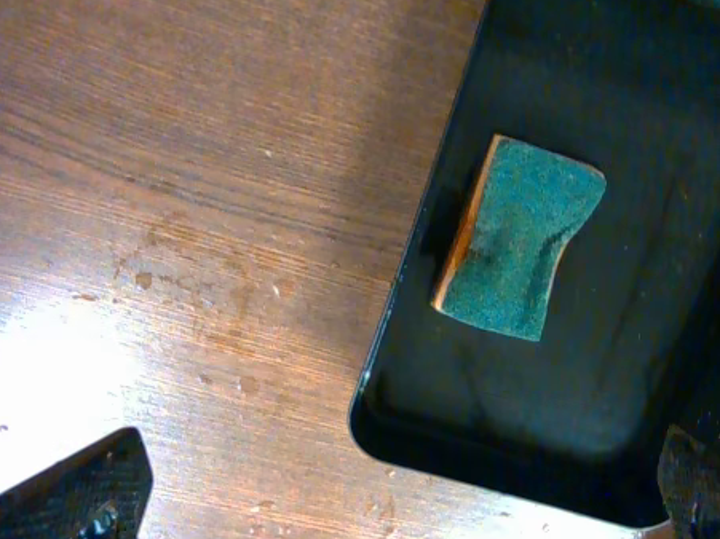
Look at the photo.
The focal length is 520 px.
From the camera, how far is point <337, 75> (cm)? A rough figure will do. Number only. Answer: 26
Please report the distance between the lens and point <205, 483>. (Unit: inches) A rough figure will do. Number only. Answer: 13
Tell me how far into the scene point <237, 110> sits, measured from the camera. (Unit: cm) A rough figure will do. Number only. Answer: 27
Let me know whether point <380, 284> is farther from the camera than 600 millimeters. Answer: no
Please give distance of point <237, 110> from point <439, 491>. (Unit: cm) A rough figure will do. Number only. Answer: 25
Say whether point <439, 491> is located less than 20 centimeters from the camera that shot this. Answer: no
